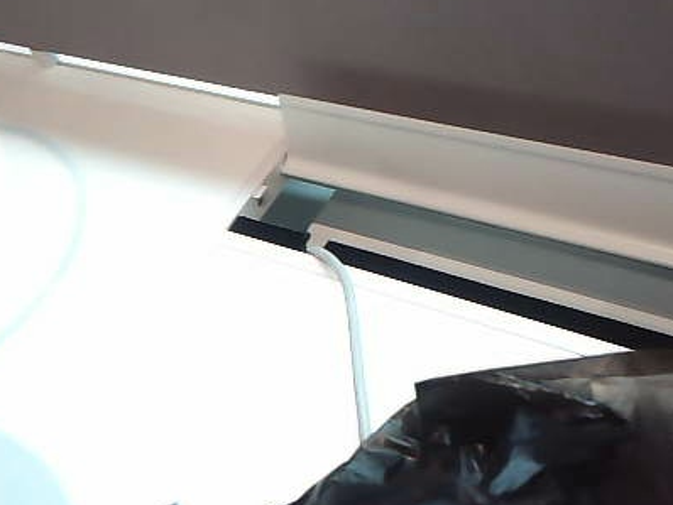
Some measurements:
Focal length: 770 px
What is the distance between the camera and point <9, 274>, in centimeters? 58cm
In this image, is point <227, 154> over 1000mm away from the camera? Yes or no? no
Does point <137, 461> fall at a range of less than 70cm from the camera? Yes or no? yes
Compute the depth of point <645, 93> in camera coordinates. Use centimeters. 48cm
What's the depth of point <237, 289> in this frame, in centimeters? 53cm
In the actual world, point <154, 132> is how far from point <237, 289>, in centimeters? 21cm
